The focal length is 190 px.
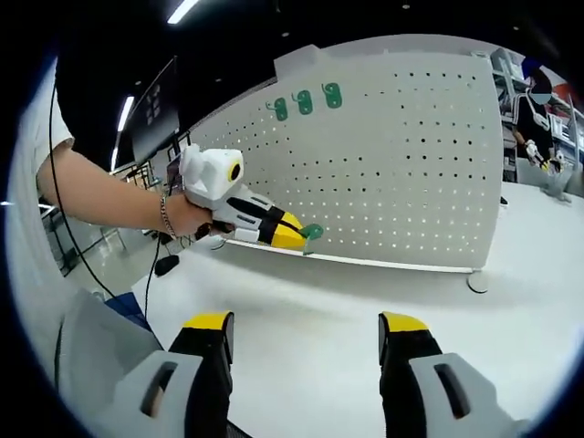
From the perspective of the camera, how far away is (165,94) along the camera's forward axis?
494 millimetres

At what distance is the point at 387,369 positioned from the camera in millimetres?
60

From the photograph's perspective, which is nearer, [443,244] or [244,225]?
[244,225]

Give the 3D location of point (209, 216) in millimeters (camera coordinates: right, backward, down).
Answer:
(-126, -241, -10)

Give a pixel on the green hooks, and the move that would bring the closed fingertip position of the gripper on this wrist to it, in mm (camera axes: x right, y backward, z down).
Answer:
(306, 100), offset (-5, -153, -265)

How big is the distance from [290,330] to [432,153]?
33.8 centimetres

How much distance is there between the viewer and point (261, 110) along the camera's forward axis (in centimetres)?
32.9

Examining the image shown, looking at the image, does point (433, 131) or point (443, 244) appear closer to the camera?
point (433, 131)

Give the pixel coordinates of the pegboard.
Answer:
(401,164)

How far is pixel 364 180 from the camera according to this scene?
29.9 centimetres

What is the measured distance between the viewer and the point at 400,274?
0.318 meters

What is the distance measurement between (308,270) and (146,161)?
3.317 ft

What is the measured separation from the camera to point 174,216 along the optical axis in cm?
23.4

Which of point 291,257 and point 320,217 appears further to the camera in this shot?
point 291,257

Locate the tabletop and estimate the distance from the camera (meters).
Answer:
(365, 301), 0.283 meters

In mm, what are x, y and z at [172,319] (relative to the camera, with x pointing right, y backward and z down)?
(-266, -295, 197)

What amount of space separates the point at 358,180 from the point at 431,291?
22.7cm

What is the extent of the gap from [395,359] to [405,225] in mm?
279

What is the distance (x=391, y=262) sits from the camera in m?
0.338

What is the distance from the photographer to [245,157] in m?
0.403
